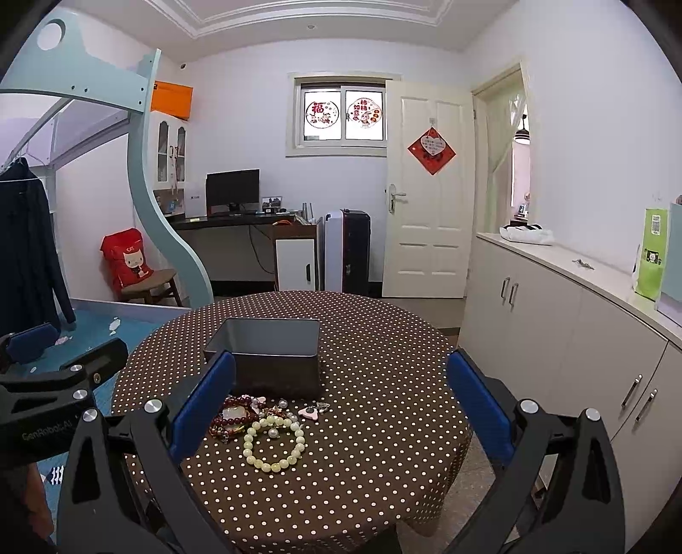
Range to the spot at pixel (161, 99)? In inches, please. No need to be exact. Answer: 58
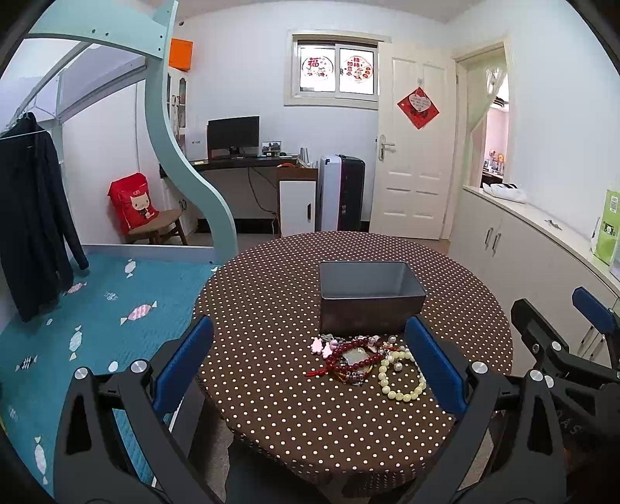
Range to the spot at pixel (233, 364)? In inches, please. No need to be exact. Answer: 10
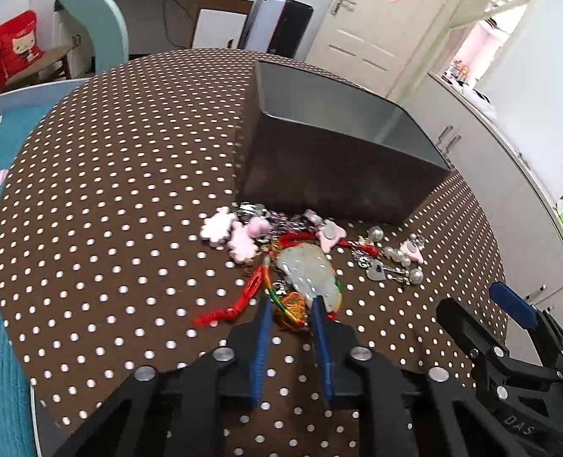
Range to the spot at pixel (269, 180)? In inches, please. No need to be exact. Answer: 6
